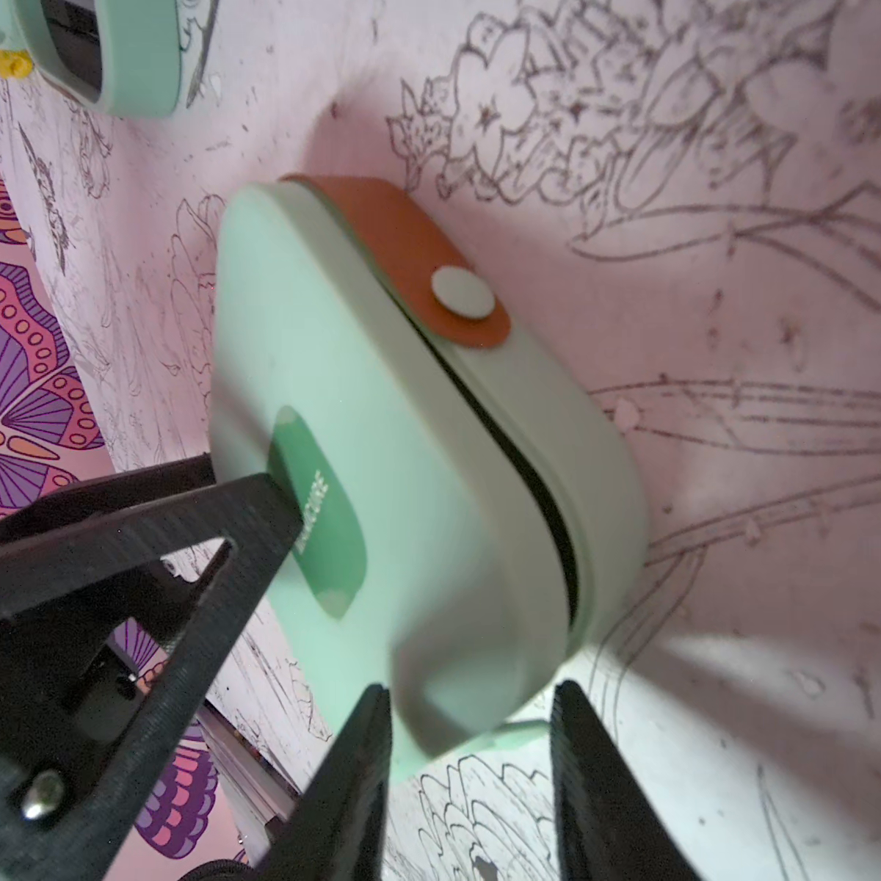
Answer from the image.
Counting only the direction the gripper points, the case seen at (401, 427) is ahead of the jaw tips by 9 mm.
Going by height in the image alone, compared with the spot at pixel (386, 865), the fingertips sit higher.
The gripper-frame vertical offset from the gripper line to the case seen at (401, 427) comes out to 52 mm up.
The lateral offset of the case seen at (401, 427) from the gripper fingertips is 12 mm to the left.
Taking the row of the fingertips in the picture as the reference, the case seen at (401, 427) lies above it.
